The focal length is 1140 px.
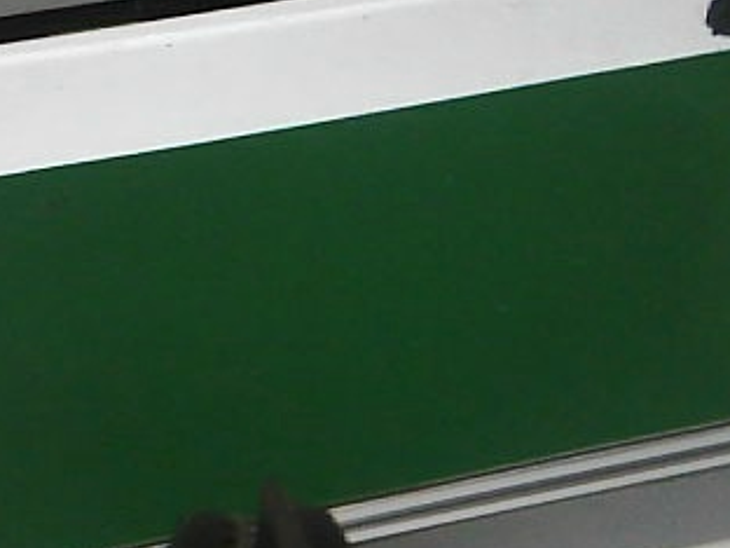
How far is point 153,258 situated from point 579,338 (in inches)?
5.22

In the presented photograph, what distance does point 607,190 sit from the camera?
38.8 cm

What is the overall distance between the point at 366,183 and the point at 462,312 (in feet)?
0.205

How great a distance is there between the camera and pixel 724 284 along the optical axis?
0.362m

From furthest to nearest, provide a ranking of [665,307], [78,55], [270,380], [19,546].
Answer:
[78,55] > [665,307] > [270,380] > [19,546]

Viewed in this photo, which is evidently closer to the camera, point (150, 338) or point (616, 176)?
point (150, 338)

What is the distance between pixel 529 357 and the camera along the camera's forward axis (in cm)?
34.0

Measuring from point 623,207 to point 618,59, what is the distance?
0.183 m

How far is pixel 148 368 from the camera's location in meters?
0.330

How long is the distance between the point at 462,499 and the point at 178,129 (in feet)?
0.823

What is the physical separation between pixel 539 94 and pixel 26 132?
0.732 feet

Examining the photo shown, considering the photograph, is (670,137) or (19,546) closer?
(19,546)

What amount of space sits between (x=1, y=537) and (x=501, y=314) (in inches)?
6.23

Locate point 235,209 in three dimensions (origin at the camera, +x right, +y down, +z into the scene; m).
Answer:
(-0.043, -0.021, 0.375)

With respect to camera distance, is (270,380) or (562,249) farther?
(562,249)

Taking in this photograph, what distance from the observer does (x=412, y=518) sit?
314 mm

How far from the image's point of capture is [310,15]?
0.561 meters

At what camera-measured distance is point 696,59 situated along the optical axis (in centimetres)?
43.5

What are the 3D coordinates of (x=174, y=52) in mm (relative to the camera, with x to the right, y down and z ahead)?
(-90, -104, 537)

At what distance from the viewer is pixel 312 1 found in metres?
0.568

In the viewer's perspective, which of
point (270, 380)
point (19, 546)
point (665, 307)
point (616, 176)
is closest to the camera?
point (19, 546)

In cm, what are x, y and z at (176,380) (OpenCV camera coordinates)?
(-5.5, 3.1, 32.8)

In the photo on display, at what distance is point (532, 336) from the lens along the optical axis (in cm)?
34.4
